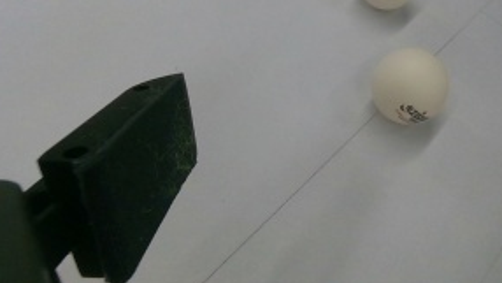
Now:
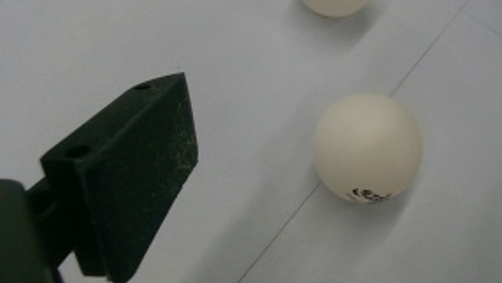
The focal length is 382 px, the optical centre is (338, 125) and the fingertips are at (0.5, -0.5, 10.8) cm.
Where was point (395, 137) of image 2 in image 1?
[431, 74]
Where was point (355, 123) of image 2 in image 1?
[404, 63]
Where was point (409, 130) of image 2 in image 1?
[441, 74]
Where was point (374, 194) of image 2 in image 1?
[415, 109]
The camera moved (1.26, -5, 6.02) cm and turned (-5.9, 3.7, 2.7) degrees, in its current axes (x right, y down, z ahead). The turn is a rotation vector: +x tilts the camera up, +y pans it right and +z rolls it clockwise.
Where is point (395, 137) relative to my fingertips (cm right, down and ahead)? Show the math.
Same point in image 1: (431, 74)
Lens distortion: small
With the camera's turn undone = (431, 74) rotated by (5.9, -3.7, -2.7) degrees = (403, 30)
Disparity in y = 30 - 137 = -107 px
Pixels from centre = 30 - 125 = -95 px
Depth = (focal length * move down - pixels from centre * move ahead) / disparity = (382 * (-5) - (-95) * 6.02) / (-107) = (-1910 - (-571.9)) / (-107) = -1338.1 / (-107) = 12.5 cm
Right of the camera = (x - centre x) * depth / focal length = (395 - 338) * 12.5 / 382 = 1.9 cm
Down from the camera = (y - centre y) * depth / focal length = (137 - 125) * 12.5 / 382 = 0.4 cm
From the fingertips = (right, down, depth) - fingertips = (1.9, 0.4, 12.5) - (0.5, -0.5, 10.8) = (1.4, 0.9, 1.7) cm
Is that point where the fingertips would close? maybe
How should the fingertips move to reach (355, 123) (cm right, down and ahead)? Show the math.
Same point in image 1: (404, 63)
Lens distortion: small
With the camera's turn undone = (404, 63) rotated by (5.9, -3.7, -2.7) degrees = (376, 20)
Disparity in y = 20 - 123 = -103 px
Pixels from centre = 20 - 125 = -105 px
Depth = (focal length * move down - pixels from centre * move ahead) / disparity = (382 * (-5) - (-105) * 6.02) / (-103) = (-1910 - (-632.1)) / (-103) = -1277.9 / (-103) = 12.4 cm
Right of the camera = (x - centre x) * depth / focal length = (355 - 338) * 12.4 / 382 = 0.6 cm
Down from the camera = (y - centre y) * depth / focal length = (123 - 125) * 12.4 / 382 = -0.1 cm
From the fingertips = (right, down, depth) - fingertips = (0.6, -0.1, 12.4) - (0.5, -0.5, 10.8) = (0.1, 0.4, 1.6) cm
Is that point where the fingertips would close? maybe
